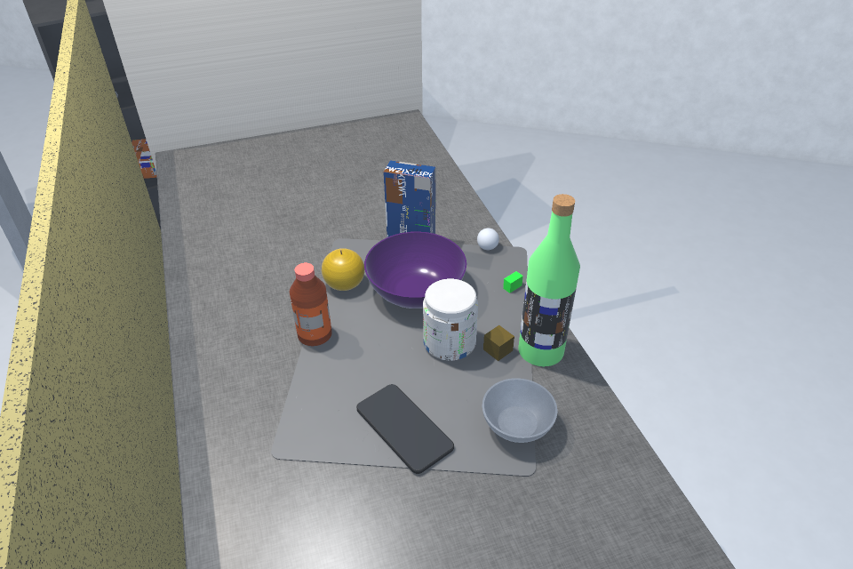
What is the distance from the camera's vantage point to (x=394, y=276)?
1277mm

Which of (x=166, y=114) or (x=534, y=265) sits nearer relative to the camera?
(x=534, y=265)

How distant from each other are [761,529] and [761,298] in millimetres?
992

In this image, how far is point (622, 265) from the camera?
2.729 m

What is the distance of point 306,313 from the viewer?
1105mm

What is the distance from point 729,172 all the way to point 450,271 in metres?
2.456

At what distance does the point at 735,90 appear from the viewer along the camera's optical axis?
10.404 feet

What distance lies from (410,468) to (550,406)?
0.748ft

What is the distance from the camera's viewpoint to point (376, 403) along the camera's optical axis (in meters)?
1.055

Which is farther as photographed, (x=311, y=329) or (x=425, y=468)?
(x=311, y=329)

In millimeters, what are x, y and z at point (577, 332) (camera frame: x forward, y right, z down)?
(2454, 539, 170)

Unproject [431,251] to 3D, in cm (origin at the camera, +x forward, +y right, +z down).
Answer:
(128.8, 0.9, -6.3)

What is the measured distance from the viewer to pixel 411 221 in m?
1.280

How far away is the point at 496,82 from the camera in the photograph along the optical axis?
3.441 meters

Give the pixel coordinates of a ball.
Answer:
(488, 239)

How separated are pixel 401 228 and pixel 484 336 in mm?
294

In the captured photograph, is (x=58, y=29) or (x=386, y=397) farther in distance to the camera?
(x=58, y=29)

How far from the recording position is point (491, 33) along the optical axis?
328.6 cm

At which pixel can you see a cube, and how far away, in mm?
(498, 342), 1112 mm
